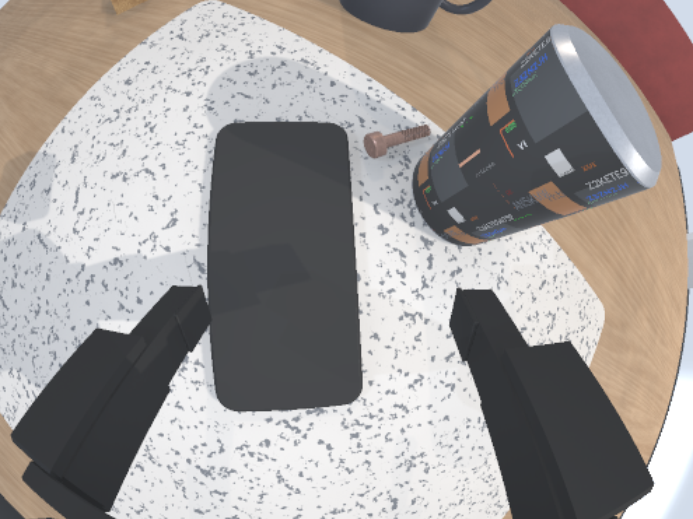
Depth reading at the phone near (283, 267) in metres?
0.139
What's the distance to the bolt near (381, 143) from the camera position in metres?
0.152
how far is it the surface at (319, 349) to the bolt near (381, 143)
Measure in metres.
0.113
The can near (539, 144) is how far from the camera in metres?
0.074
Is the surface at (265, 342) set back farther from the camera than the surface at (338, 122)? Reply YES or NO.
NO
